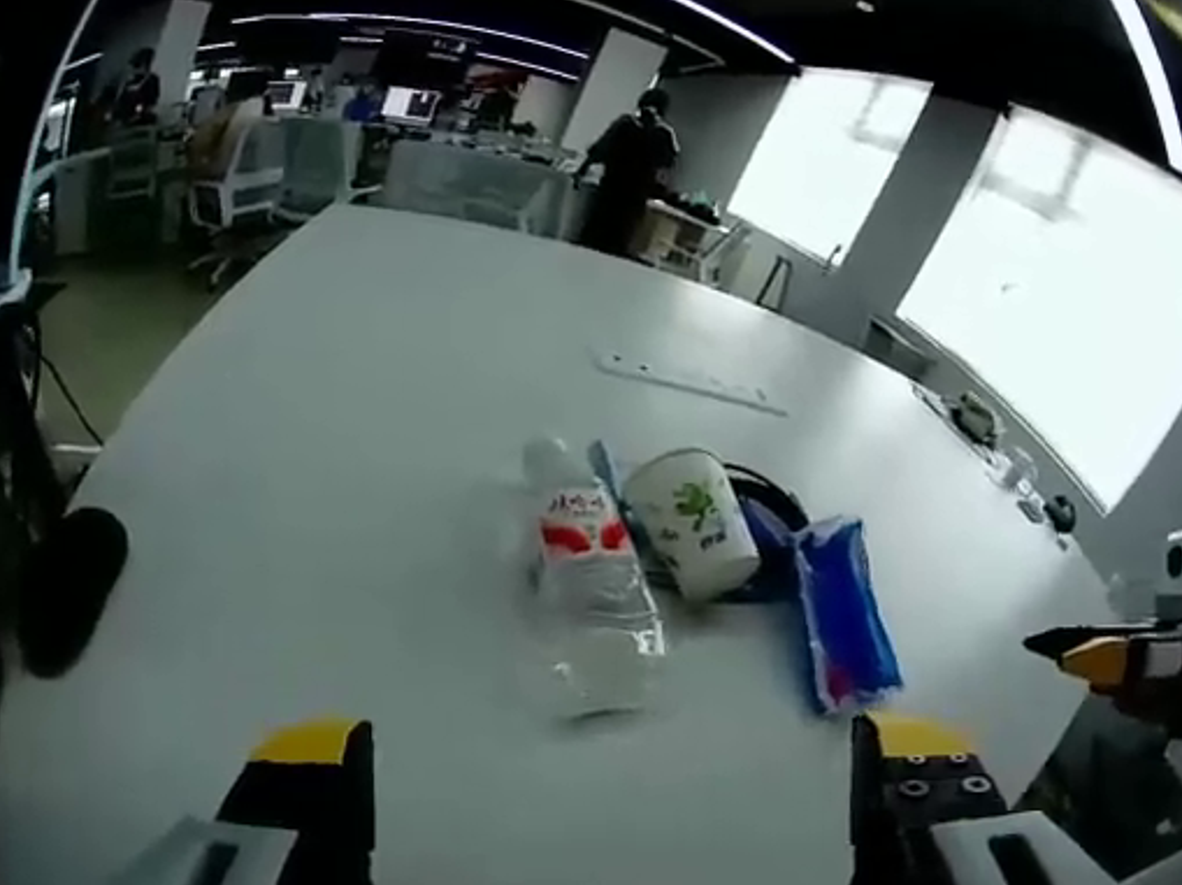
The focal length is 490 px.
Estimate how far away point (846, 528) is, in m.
0.34
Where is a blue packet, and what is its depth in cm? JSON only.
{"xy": [848, 651], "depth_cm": 30.0}
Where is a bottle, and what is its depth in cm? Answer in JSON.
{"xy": [602, 623], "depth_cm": 28.3}
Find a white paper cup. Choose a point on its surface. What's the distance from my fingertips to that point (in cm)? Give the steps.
Where the fingertips would meet: at (603, 696), depth ≈ 12.4 cm
White paper cup: at (683, 500), depth ≈ 29.2 cm
Ahead = object depth - fingertip depth = 29.2 - 12.4 = 16.8 cm
Right of the fingertips ≈ 4.5 cm
Down from the fingertips ≈ -5.5 cm
Total distance = √(ahead² + right² + down²) = √(16.8² + 4.5² + (-5.5)²) = 18.2 cm
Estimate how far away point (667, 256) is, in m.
2.97
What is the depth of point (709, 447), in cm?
49.1
